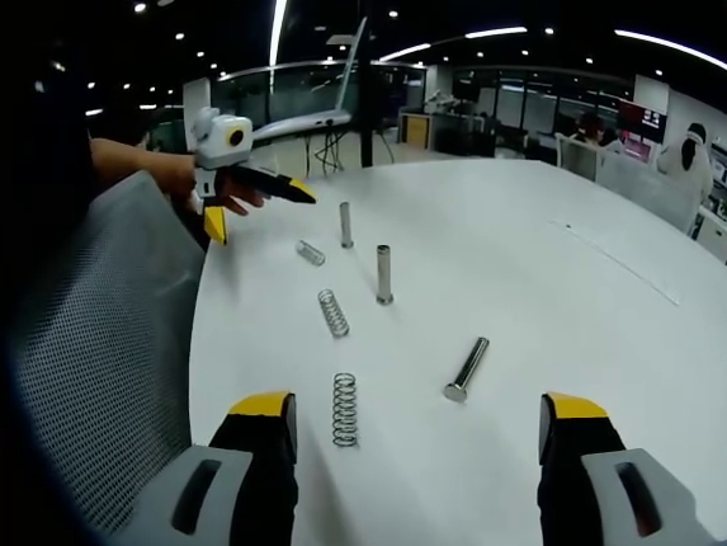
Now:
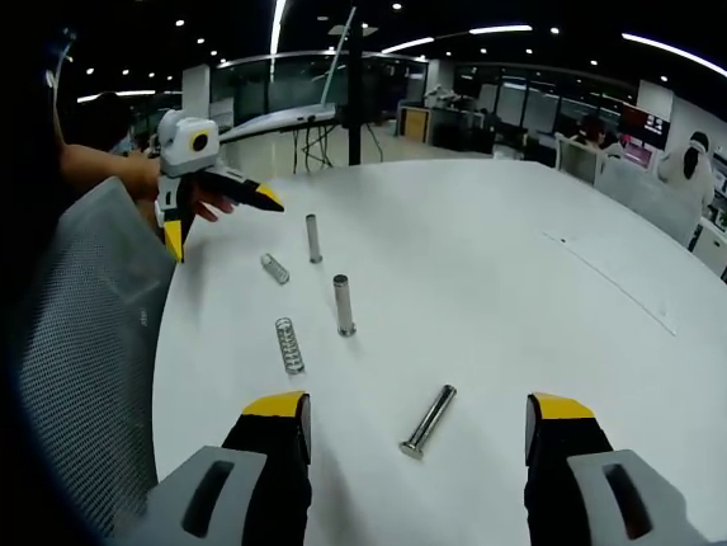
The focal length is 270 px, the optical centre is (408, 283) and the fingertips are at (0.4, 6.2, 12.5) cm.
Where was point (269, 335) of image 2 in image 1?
[311, 309]
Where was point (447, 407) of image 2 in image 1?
[483, 354]
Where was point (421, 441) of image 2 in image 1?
[465, 381]
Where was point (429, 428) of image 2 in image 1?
[470, 371]
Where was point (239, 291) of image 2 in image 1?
[275, 274]
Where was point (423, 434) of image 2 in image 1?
[466, 376]
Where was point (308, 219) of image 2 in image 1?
[342, 206]
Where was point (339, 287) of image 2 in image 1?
[382, 255]
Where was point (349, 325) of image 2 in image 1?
[388, 295]
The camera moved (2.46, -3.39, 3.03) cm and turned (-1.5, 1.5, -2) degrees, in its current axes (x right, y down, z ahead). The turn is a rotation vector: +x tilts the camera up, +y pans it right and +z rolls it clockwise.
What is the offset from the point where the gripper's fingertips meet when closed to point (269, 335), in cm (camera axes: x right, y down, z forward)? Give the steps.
In image 1: (311, 309)
Lens distortion: too large to triangulate
Depth ≈ 22.0 cm
Right of the camera ≈ -12.7 cm
Down from the camera ≈ 4.8 cm
From the fingertips = (right, down, depth) - fingertips = (-12.7, 4.8, 22.0) - (0.4, 6.2, 12.5) = (-13.1, -1.4, 9.5) cm
Between the fingers? no
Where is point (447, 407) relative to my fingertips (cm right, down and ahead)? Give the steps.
In image 1: (483, 354)
Lens distortion: too large to triangulate
Depth ≈ 18.1 cm
Right of the camera ≈ 2.8 cm
Down from the camera ≈ 9.1 cm
From the fingertips = (right, down, depth) - fingertips = (2.8, 9.1, 18.1) - (0.4, 6.2, 12.5) = (2.4, 2.9, 5.6) cm
Between the fingers? no
